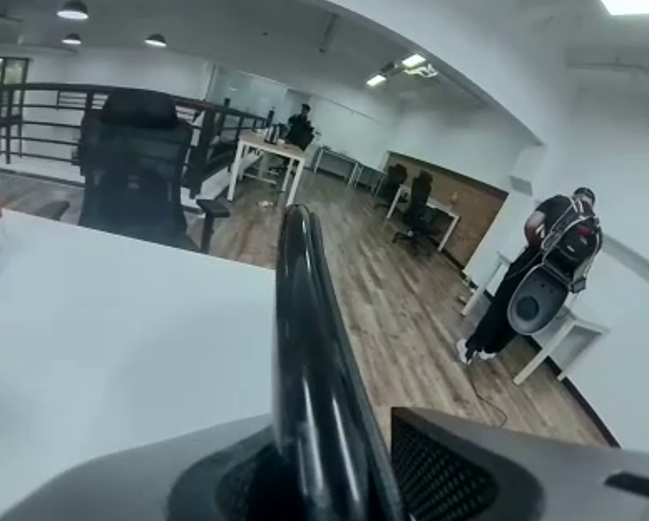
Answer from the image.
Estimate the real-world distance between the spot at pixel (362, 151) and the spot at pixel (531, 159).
~4.1 metres
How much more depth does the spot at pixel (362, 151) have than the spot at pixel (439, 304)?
I'd say 3.6 metres.
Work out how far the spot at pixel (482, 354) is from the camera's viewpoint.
It's about 1.8 metres away.
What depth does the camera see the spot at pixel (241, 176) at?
I'd estimate 4.2 metres.
